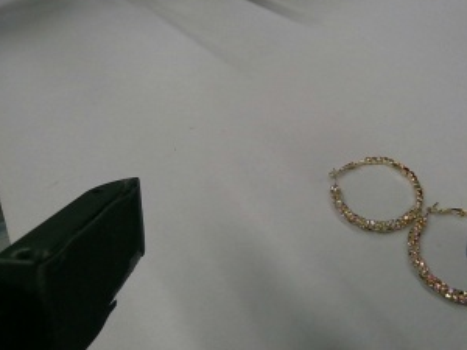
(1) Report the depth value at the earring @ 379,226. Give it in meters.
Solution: 0.154 m
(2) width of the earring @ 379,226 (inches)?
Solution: 1.7 in
